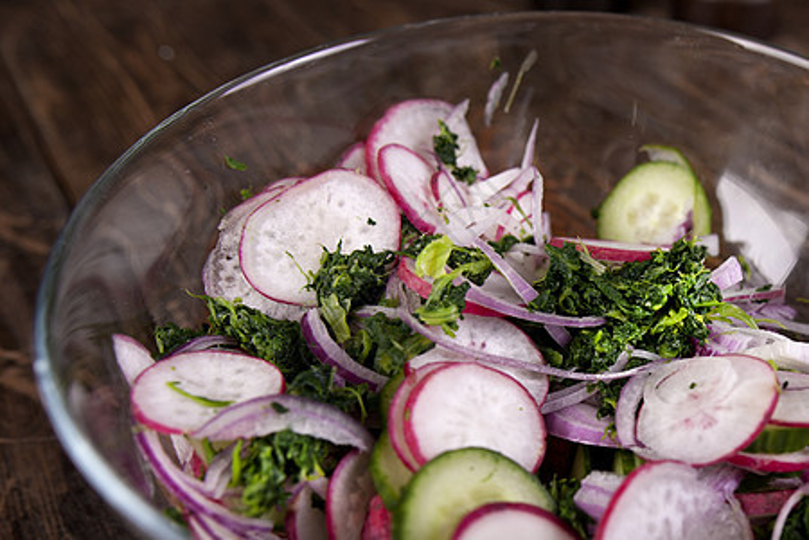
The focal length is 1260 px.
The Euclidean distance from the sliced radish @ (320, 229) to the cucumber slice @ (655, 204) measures 0.101 meters.
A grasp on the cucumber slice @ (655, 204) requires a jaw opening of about 0.032 meters.
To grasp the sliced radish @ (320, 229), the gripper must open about 0.043 meters.
